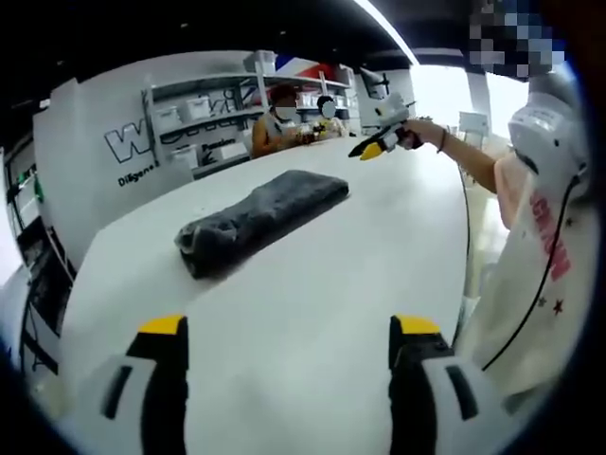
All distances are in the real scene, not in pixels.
<question>I want to know how far the spot at column 204, row 382 is from the spot at column 230, row 284. Reply in plain English.</question>
<answer>Going straight from the spot at column 204, row 382 to the spot at column 230, row 284 covers 135 millimeters.</answer>
<question>Which lies at a shorter distance from the camera: the spot at column 171, row 285 or the spot at column 242, row 357? Reply in plain English.</question>
<answer>In this photo, of the spot at column 171, row 285 and the spot at column 242, row 357, the one closer to the camera is the spot at column 242, row 357.</answer>
<question>Say whether the spot at column 417, row 154 sits closer to the lens than the spot at column 218, row 133 does.</question>
<answer>yes</answer>
<question>What is the depth value of the spot at column 230, row 284? Reply in plain English.</question>
<answer>The distance from the camera to the spot at column 230, row 284 is 242 millimeters.</answer>
<question>What's the spatial distance between the spot at column 242, row 357 and the spot at column 218, row 133? Reply in plain English.</question>
<answer>Going straight from the spot at column 242, row 357 to the spot at column 218, row 133 covers 3469 millimeters.</answer>
<question>Need the farther of the spot at column 230, row 86 and the spot at column 204, row 382 from the camera. Reply in plain English.</question>
<answer>Checking the spot at column 230, row 86 against the spot at column 204, row 382, the farther from the camera turns out to be the spot at column 230, row 86.</answer>
